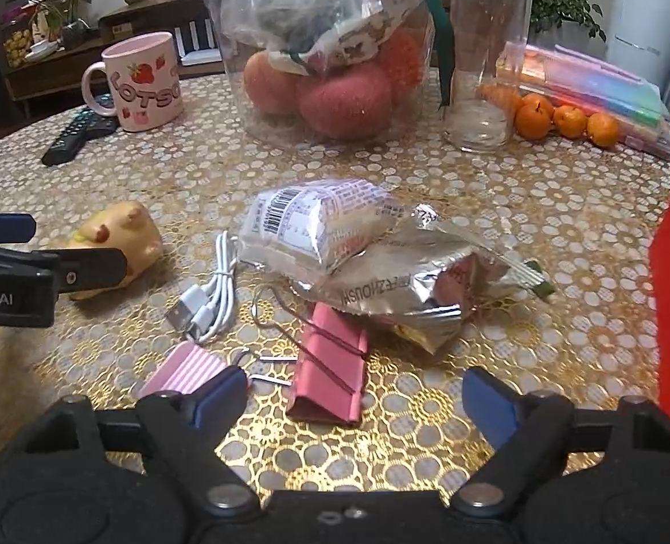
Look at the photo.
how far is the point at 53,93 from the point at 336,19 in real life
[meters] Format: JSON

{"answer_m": 2.203}

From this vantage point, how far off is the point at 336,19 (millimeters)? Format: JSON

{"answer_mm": 289}

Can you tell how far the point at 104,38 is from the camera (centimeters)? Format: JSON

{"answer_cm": 150.6}

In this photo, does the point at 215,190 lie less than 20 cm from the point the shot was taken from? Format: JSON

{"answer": false}

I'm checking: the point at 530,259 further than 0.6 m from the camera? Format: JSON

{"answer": false}

